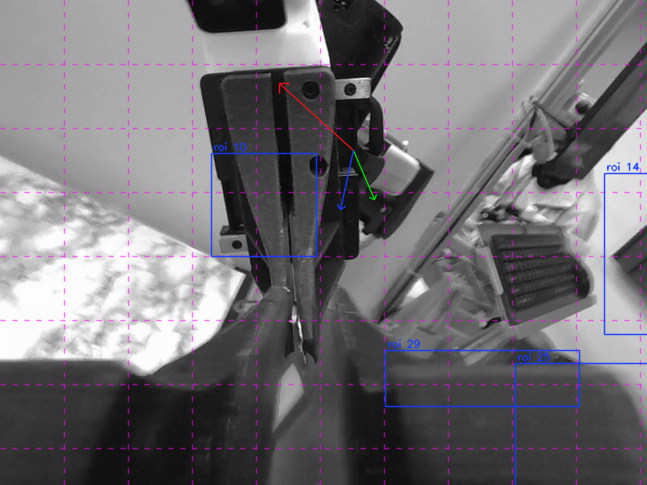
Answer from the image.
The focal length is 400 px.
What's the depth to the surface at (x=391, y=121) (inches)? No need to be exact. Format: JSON {"estimate_in": 29}
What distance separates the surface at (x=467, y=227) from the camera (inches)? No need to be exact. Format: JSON {"estimate_in": 34}
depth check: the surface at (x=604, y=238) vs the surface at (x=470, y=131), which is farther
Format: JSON {"estimate": "surface at (x=604, y=238)"}
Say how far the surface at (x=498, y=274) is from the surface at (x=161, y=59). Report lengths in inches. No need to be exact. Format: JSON {"estimate_in": 28}
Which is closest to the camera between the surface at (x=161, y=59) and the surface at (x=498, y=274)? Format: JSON {"estimate": "surface at (x=498, y=274)"}
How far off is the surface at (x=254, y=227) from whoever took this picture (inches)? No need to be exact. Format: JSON {"estimate_in": 8}
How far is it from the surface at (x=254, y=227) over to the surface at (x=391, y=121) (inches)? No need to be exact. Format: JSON {"estimate_in": 24}
